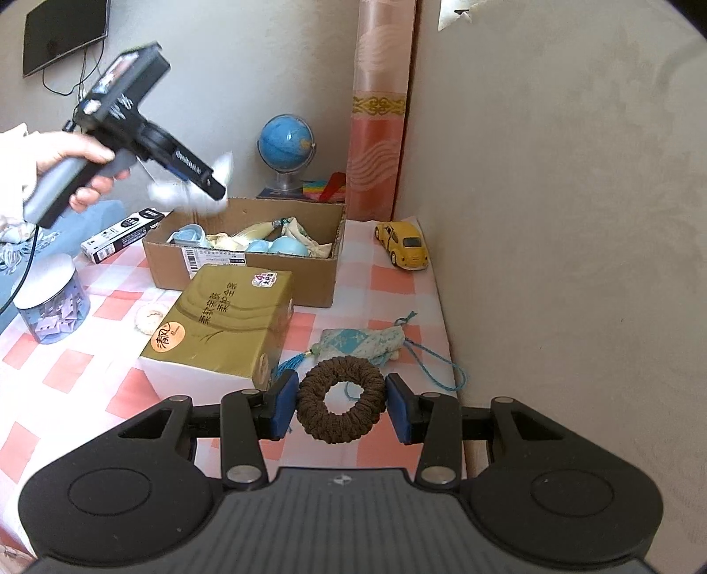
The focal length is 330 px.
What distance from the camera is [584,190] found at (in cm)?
12.9

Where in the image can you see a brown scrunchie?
(340,404)

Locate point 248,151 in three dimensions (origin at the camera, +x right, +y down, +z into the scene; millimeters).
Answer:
(-389, -630, 1233)

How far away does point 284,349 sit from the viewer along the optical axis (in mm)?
308

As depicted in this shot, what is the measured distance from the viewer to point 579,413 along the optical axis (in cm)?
12.1

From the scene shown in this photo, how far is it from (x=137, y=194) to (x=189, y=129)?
458 mm

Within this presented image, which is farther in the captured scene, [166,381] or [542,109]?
[166,381]

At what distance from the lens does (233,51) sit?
38.14 inches

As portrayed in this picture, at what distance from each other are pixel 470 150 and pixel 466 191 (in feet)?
0.153

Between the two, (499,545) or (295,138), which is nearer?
(499,545)

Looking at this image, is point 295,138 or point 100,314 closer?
point 100,314

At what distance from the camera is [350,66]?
1.009m

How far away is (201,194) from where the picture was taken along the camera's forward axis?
285 mm

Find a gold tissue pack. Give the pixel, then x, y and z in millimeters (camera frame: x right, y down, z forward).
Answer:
(224,322), at (-91, 16, 244)

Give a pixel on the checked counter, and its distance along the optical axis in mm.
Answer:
(66,376), 245 mm

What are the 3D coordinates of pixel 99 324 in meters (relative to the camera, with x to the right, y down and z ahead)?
(-0.287, 0.026, 0.312)

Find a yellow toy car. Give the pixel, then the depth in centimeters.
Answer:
[404,245], 42.6 centimeters

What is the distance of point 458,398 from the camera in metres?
0.281

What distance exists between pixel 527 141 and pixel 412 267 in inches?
9.87

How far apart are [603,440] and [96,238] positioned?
2.124 feet

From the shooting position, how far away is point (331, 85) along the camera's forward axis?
105.9cm
